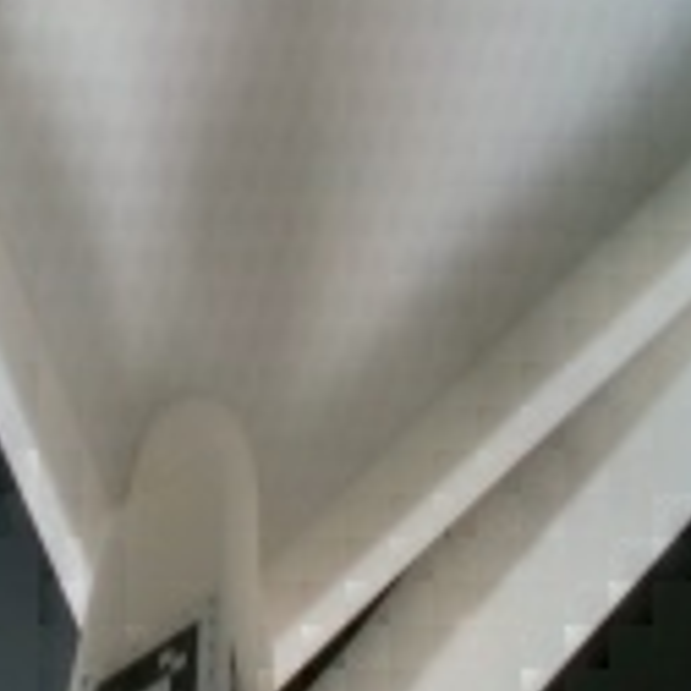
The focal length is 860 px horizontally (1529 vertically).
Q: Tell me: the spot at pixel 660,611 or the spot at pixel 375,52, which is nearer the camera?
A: The spot at pixel 375,52
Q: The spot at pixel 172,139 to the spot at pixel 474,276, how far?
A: 7.8 cm
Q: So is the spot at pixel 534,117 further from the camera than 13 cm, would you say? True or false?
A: True
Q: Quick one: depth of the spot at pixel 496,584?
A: 21.2 cm
